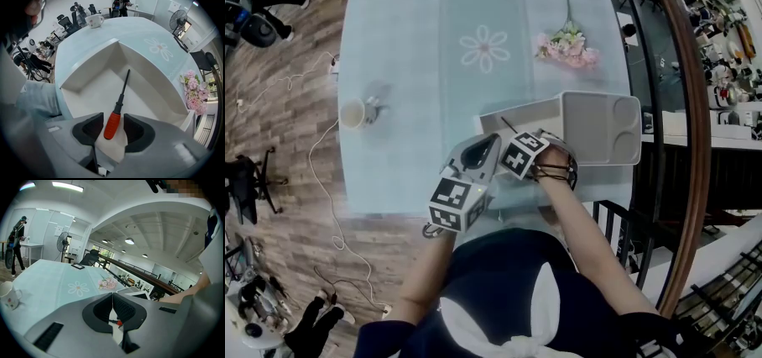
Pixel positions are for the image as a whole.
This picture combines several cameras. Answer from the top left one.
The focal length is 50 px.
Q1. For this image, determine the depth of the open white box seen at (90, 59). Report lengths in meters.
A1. 0.098m.

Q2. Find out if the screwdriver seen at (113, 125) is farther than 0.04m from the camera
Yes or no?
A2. Yes.

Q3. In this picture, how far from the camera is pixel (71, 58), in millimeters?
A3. 181mm.

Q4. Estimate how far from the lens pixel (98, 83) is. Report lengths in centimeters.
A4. 13.7cm.

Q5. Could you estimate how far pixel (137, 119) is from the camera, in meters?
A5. 0.066m.

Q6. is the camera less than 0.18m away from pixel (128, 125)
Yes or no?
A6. Yes.

